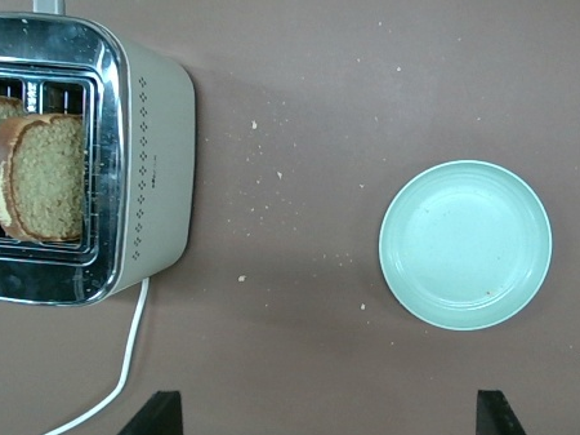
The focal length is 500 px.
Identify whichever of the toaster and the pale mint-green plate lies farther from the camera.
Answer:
The pale mint-green plate
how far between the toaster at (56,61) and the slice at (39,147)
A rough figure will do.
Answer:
0.08 m
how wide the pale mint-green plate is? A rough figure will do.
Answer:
0.20 m
